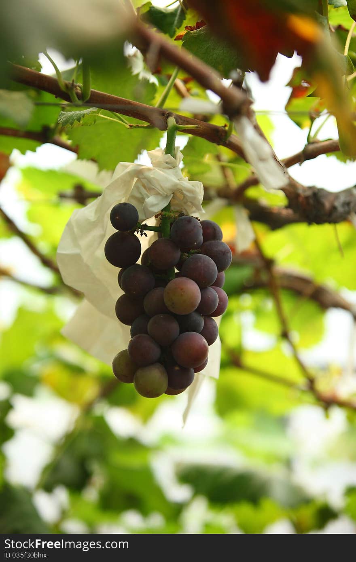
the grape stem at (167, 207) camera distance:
47.7 cm
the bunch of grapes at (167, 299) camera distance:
43.3 cm
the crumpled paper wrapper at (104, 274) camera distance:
52.5 cm
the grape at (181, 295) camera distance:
42.7 cm
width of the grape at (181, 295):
2.3 cm
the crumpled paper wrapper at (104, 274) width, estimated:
14.5 cm
